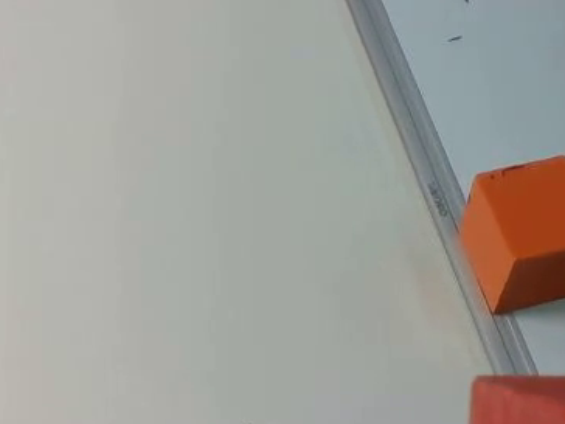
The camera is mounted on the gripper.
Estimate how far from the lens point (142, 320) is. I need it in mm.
455 mm
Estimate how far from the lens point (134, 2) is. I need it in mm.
579 mm
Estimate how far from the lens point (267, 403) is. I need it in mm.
429 mm
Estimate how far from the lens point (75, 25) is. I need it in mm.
567 mm
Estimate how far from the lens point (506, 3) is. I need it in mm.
575 mm
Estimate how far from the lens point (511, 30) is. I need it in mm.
562 mm
